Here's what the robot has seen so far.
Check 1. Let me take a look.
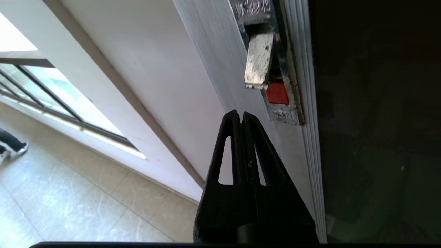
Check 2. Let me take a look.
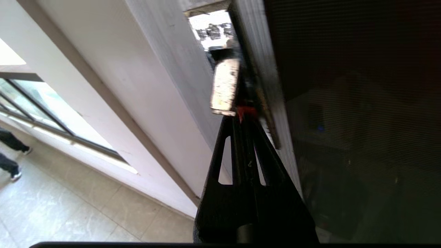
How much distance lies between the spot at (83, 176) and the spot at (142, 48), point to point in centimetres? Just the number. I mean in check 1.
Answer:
240.2
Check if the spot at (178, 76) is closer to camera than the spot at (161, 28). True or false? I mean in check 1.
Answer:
False
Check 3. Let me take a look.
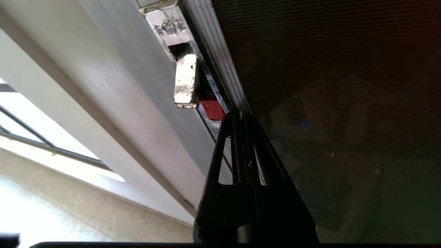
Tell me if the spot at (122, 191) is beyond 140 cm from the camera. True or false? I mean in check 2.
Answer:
True
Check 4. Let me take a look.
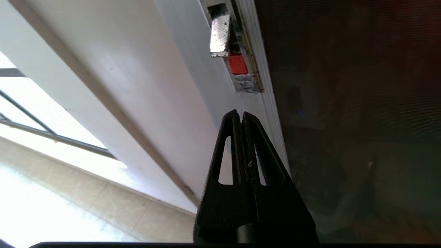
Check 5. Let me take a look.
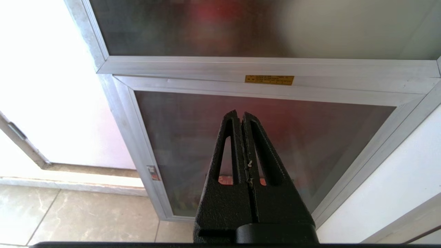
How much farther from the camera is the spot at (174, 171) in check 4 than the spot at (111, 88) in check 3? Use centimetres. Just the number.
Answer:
55.8
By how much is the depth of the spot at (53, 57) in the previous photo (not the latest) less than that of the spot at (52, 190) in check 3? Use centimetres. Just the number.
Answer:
173.6
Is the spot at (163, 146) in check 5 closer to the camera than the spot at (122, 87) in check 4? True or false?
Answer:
True
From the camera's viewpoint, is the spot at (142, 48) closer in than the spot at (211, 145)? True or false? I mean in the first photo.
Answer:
True
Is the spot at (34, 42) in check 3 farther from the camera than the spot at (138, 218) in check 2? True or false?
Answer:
False
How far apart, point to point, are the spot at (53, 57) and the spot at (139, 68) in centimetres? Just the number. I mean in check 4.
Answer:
35.1
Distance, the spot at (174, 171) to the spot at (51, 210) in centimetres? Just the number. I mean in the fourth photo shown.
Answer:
183.2
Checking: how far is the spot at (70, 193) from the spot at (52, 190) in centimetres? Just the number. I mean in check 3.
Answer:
34.8
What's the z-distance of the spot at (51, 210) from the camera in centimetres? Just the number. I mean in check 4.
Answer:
218.1
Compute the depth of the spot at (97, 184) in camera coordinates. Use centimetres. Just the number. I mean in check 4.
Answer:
218.9
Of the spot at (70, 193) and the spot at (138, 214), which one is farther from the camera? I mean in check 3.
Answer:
spot at (70, 193)
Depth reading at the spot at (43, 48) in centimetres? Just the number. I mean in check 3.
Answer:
62.7
